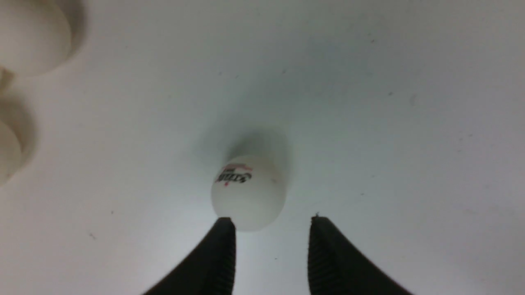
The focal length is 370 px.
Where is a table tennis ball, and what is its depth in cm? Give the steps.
Pixel: (248, 187)
Edges: (220, 171), (279, 213)
Size in pixels = √((279 − 220)² + (213 − 171)²) = 72 px
Physical size ≈ 3.7 cm
Distance = focal length × physical size ÷ size in pixels = 370 × 3.7 ÷ 72 = 19.0 cm
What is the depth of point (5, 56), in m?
0.18
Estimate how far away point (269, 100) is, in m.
0.21
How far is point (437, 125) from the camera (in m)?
0.21
